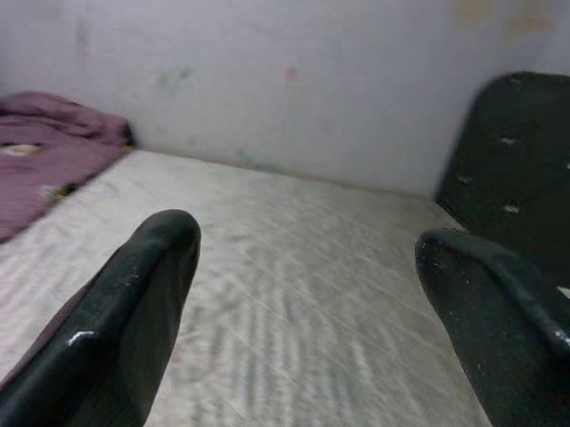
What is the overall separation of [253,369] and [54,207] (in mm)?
675

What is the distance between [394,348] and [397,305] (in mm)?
141

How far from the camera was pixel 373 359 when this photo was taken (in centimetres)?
65.8

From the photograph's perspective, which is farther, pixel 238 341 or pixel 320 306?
pixel 320 306

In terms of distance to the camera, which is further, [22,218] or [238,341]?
[22,218]

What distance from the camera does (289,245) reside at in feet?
3.14

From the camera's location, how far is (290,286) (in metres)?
0.81

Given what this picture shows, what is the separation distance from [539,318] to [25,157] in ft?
4.20

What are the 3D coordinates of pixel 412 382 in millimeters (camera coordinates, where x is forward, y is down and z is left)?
(628, 295, -223)

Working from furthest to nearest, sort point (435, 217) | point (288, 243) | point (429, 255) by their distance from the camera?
point (435, 217) > point (288, 243) > point (429, 255)

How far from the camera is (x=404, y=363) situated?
2.190 ft

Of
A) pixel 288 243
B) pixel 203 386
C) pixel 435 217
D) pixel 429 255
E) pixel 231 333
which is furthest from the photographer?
pixel 435 217

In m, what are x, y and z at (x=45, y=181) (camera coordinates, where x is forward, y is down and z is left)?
(0.950, -0.089, 0.634)

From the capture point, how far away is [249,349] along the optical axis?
24.60 inches

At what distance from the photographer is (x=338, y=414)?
54.7 centimetres

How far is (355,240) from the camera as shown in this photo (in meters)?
1.06

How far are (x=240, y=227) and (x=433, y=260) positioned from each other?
0.92 metres

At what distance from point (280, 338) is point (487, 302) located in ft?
2.05

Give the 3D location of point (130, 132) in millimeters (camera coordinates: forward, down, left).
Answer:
(1337, -304, 578)

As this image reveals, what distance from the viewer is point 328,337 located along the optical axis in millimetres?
686

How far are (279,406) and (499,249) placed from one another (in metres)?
0.54

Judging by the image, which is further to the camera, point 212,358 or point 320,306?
point 320,306

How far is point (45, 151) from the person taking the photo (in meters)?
1.10
